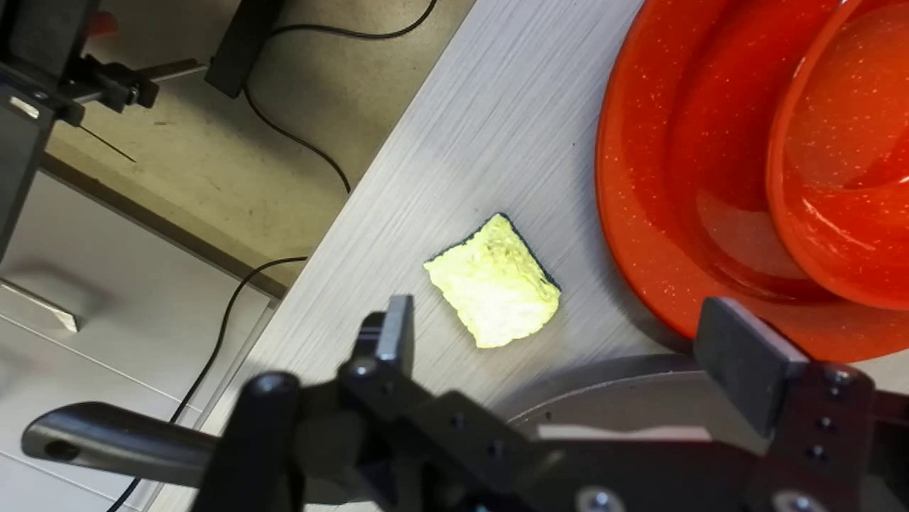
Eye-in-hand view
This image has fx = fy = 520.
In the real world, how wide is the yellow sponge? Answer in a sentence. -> It's about 52 millimeters across.
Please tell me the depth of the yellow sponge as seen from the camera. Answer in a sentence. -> The yellow sponge sits about 276 millimeters away.
